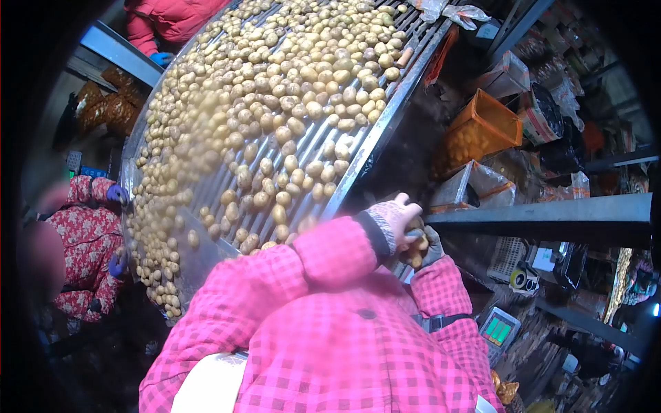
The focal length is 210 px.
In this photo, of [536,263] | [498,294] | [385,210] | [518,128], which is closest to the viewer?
[385,210]

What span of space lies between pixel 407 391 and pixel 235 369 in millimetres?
149

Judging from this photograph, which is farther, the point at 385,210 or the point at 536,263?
the point at 536,263

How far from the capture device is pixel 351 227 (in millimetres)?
320

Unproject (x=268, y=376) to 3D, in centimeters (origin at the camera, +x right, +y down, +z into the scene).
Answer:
(-5.4, 10.4, 11.8)

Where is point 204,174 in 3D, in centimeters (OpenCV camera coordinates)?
(-41.7, -16.6, 51.8)

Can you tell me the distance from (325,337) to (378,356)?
50 millimetres

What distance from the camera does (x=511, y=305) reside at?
1.284m

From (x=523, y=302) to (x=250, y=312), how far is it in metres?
2.030

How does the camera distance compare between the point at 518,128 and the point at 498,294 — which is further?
the point at 498,294

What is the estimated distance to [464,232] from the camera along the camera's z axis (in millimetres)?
1375

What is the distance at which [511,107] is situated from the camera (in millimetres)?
920

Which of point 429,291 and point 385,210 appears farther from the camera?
point 429,291

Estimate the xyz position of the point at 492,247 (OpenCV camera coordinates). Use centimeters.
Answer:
(110.8, 13.2, 130.0)

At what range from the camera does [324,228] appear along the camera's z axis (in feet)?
1.087

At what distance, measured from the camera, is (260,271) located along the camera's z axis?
0.921 feet

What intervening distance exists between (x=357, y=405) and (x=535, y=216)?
49.0cm

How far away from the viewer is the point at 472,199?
1.004 metres

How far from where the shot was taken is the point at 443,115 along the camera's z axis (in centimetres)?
128.3

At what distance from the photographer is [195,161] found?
0.509 meters

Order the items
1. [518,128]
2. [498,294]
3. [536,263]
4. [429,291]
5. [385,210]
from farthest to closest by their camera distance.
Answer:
[498,294] > [536,263] > [518,128] > [429,291] > [385,210]

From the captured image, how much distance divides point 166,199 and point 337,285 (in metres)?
0.636

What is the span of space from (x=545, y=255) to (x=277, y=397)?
141.0cm
